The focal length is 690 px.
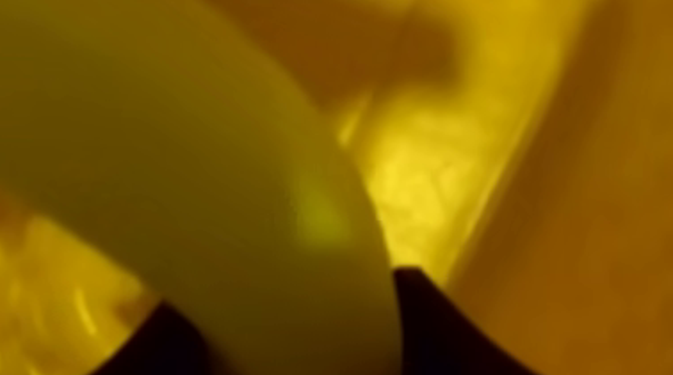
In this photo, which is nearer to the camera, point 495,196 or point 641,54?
point 641,54

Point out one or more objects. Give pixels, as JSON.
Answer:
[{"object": "banana", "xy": [84, 125]}]

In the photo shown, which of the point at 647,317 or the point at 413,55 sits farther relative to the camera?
the point at 413,55

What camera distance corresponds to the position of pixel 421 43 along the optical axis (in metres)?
0.185

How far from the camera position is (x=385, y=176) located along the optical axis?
0.197 metres

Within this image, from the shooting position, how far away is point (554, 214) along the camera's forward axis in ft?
0.647

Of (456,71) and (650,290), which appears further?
(456,71)

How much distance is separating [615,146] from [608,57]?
2.6 cm

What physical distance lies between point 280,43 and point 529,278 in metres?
0.100

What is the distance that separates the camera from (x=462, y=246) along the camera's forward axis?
0.210m

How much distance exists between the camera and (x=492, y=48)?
0.188 meters

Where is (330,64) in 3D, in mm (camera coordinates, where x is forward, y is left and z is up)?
(184, 2, 33)

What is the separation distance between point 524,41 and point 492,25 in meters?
0.011

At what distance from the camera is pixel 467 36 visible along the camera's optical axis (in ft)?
0.609

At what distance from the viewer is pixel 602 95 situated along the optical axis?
0.187 m

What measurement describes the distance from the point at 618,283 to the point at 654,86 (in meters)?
0.054

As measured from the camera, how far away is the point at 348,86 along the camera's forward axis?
0.186 meters

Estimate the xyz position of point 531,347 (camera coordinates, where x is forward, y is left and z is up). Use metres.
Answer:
(0.192, -0.057, -0.047)
